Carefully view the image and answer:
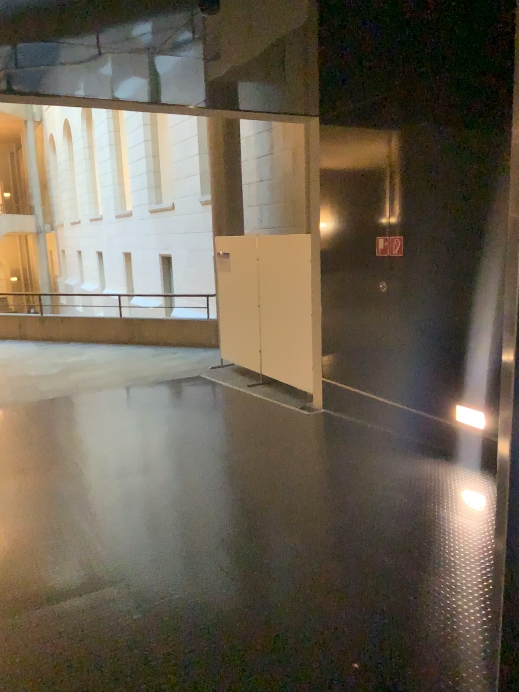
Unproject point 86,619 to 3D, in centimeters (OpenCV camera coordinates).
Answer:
(-75, 123, 252)

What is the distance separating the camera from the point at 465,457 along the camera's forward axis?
13.7 feet

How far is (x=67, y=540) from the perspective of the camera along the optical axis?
3250 mm

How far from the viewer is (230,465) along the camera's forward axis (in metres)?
4.27

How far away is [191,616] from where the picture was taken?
8.14 feet

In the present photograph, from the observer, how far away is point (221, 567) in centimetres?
288

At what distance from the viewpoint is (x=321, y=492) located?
371cm

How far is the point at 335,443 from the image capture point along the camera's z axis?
466 centimetres

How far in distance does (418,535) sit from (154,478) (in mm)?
1905

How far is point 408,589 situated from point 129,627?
123 centimetres

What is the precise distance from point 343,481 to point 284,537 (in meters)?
0.88

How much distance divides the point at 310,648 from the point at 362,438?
8.73ft

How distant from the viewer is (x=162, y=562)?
117 inches

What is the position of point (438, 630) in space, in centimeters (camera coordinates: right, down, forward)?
(72, 117, 231)

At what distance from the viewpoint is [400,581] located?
265 centimetres

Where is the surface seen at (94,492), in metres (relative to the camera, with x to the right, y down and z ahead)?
(-1.11, 1.04, 3.89)
